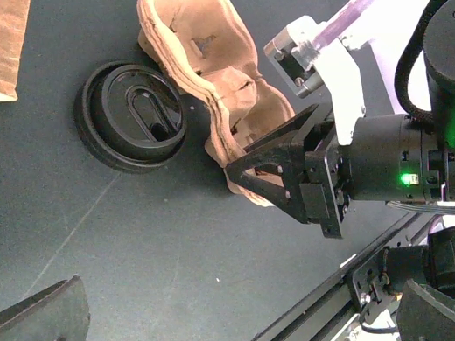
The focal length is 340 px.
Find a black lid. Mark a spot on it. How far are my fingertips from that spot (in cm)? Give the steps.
Where the fingertips would meet: at (243, 301), depth ≈ 9.6 cm
Black lid: at (130, 122), depth ≈ 24.8 cm
Forward = object depth - fingertip depth = 24.8 - 9.6 = 15.2 cm
Right of the fingertips ≈ -8.1 cm
Down from the fingertips ≈ -7.7 cm
Straight-line distance = sqrt(forward^2 + right^2 + down^2) = sqrt(15.2^2 + (-8.1)^2 + (-7.7)^2) = 18.9 cm
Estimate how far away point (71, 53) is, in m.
0.26
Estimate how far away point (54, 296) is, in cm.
7.9
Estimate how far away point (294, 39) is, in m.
0.19
